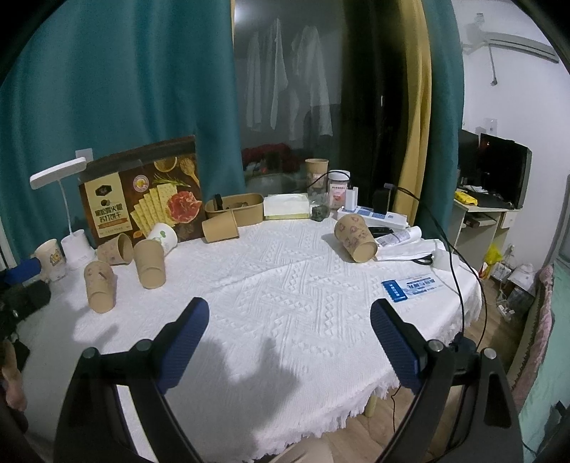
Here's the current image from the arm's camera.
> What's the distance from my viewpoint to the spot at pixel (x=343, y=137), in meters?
1.17 m
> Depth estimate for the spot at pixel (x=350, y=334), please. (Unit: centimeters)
27 cm
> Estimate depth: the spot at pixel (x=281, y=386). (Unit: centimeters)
21 cm
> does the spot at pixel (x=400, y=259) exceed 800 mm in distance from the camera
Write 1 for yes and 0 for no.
0
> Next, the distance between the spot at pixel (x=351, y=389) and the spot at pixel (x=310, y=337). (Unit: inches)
4 in
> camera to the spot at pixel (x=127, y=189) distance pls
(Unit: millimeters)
407 mm
